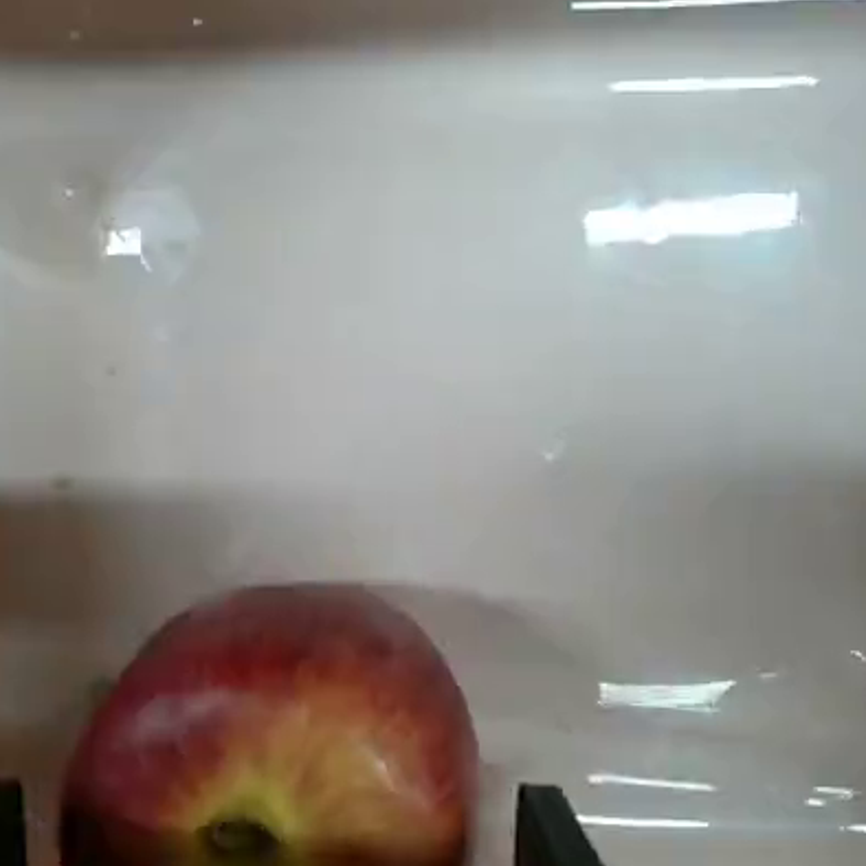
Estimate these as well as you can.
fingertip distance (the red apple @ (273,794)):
0.024 meters.
